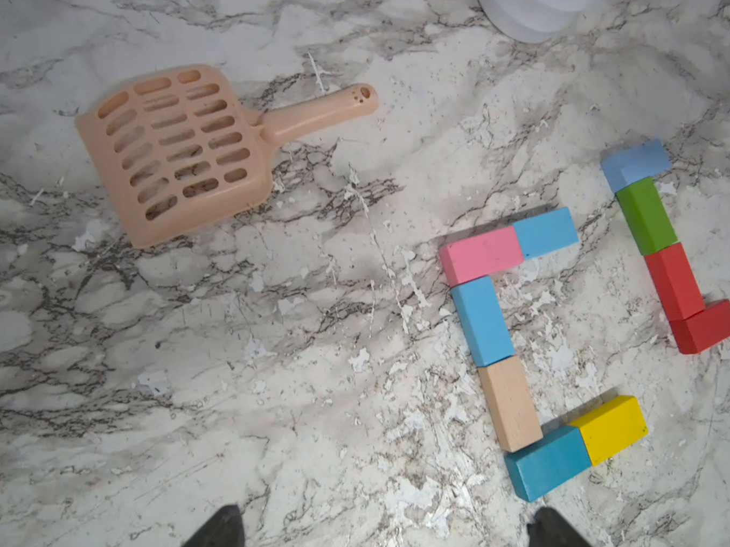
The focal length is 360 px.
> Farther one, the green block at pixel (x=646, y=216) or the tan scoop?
The green block
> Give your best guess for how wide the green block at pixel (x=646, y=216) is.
0.033 meters
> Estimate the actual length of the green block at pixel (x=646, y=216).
0.061 meters
